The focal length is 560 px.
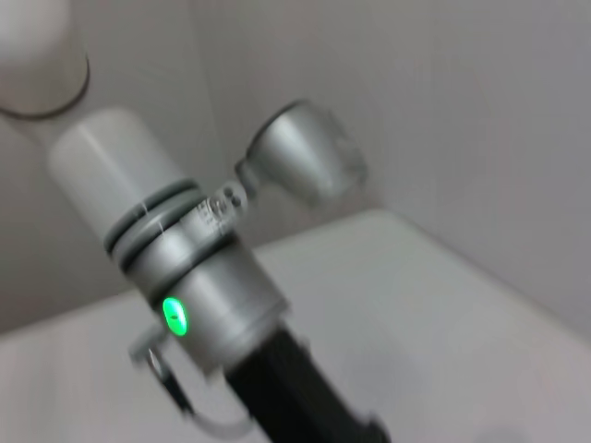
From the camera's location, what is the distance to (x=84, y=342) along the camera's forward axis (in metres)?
0.685

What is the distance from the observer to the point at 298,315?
2.188ft

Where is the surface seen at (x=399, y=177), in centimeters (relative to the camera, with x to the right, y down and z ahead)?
(13.3, -6.2, 76.1)

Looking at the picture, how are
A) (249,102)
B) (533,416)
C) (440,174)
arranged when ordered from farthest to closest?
(249,102) > (440,174) > (533,416)

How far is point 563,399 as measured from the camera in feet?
1.668

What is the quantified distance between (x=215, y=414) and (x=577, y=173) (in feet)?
1.339

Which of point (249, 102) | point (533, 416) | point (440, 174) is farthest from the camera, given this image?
point (249, 102)

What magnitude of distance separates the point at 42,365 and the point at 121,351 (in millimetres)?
92

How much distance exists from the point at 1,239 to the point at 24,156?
22.5cm

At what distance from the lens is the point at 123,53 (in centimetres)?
119.8

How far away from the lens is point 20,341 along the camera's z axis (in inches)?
27.80

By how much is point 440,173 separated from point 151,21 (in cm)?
78.5

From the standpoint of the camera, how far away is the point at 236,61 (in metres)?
1.095

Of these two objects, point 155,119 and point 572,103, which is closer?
point 572,103

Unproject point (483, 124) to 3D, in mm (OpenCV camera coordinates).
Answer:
(193, -105, 598)

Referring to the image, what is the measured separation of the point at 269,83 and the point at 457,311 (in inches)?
22.08

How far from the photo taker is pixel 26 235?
136.2 cm

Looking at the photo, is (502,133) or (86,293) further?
(86,293)

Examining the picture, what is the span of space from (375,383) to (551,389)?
16.1 cm

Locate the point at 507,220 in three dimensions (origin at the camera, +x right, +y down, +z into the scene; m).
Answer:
(0.226, -0.003, 0.617)

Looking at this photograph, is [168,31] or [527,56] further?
[168,31]

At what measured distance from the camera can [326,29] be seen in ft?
2.595

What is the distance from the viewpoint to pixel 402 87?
69.1 centimetres
